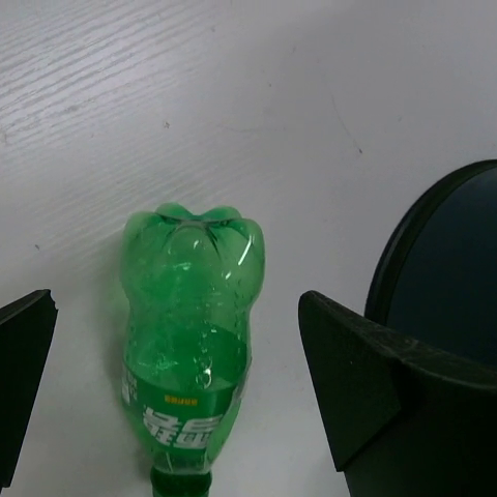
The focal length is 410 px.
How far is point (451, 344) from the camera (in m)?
0.215
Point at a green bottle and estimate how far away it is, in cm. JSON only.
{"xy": [188, 322], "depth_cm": 16.1}
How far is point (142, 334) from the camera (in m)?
0.165
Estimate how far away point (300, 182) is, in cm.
23.3
